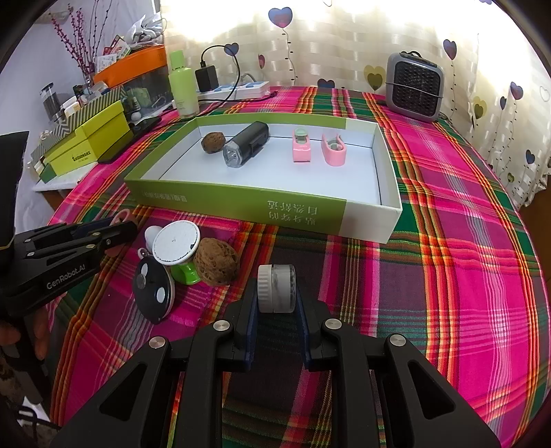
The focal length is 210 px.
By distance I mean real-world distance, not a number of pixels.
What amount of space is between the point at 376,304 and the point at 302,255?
0.194ft

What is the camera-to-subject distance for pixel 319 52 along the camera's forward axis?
39.0 cm

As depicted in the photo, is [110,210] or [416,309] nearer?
[416,309]

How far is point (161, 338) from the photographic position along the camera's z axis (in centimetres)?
6.6

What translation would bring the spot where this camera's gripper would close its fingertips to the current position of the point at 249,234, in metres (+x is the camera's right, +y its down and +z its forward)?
(-0.019, -0.034, 0.030)

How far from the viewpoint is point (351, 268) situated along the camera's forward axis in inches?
5.24

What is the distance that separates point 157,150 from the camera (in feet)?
0.673

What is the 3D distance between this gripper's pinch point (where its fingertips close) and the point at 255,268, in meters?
0.021

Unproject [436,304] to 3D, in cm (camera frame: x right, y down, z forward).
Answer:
(11.0, 4.9, 10.6)

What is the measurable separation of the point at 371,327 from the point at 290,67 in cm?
59.7

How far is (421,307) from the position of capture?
10.7 centimetres

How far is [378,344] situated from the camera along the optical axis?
0.066m

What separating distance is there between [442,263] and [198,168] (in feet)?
0.842

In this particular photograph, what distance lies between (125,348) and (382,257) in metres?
0.194

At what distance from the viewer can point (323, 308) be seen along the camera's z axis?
90 mm

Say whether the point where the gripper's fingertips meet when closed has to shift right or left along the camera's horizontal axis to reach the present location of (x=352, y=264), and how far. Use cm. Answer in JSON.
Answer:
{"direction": "right", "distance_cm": 5.2}

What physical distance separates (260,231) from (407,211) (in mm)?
128

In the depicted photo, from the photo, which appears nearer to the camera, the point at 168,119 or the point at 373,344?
the point at 373,344

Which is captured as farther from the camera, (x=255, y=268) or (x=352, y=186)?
(x=352, y=186)

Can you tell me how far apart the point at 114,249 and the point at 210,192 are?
10.5 centimetres

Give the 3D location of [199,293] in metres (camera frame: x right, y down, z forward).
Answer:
(-0.049, 0.041, 0.131)

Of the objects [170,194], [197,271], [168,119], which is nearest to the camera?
[197,271]

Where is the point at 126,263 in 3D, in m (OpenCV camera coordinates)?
(-0.129, 0.028, 0.151)

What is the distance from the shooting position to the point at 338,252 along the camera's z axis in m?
0.142

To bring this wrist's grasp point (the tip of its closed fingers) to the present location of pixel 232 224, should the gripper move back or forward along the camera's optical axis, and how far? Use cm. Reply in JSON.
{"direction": "forward", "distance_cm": 3.8}

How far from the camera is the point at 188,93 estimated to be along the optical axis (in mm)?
334

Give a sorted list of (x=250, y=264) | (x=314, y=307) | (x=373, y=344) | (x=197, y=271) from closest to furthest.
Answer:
(x=373, y=344)
(x=314, y=307)
(x=197, y=271)
(x=250, y=264)
